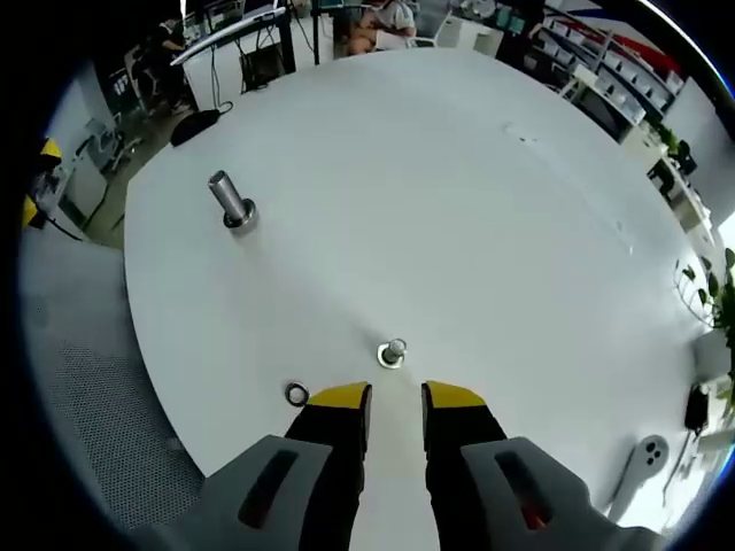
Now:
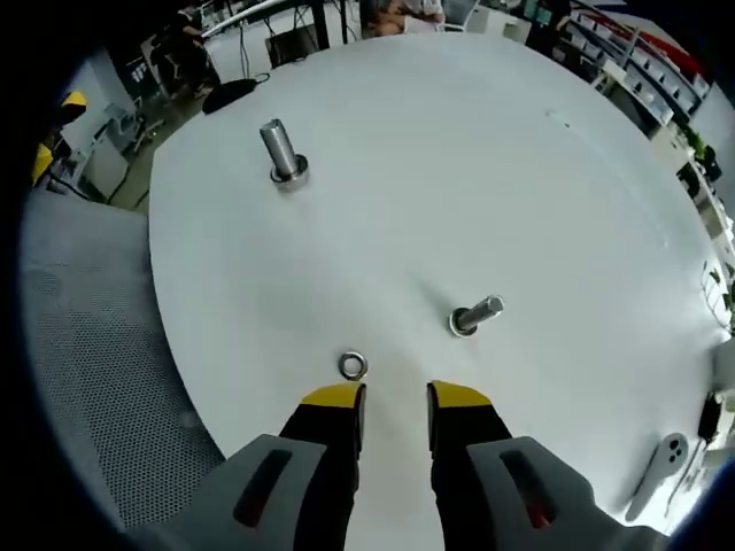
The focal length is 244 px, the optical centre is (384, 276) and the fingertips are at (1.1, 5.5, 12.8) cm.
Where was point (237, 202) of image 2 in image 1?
[196, 244]
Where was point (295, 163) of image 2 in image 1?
[244, 208]
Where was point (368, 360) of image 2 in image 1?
[308, 389]
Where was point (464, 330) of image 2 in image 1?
[391, 362]
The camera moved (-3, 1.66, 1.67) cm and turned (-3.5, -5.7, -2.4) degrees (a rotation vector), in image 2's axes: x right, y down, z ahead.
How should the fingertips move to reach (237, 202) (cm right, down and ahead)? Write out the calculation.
In image 1: (196, 244)
Lens distortion: too large to triangulate
Depth ≈ 19.2 cm
Right of the camera ≈ -13.9 cm
Down from the camera ≈ -7.0 cm
From the fingertips = (right, down, depth) - fingertips = (-13.9, -7.0, 19.2) - (1.1, 5.5, 12.8) = (-15.0, -12.5, 6.4) cm
If I closed now, would that point be between the fingertips? no
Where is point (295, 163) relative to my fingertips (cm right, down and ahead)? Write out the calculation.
In image 1: (244, 208)
Lens distortion: too large to triangulate
Depth ≈ 17.5 cm
Right of the camera ≈ -7.3 cm
Down from the camera ≈ -9.3 cm
From the fingertips = (right, down, depth) - fingertips = (-7.3, -9.3, 17.5) - (1.1, 5.5, 12.8) = (-8.4, -14.8, 4.7) cm
If I closed now, would that point be between the fingertips? no
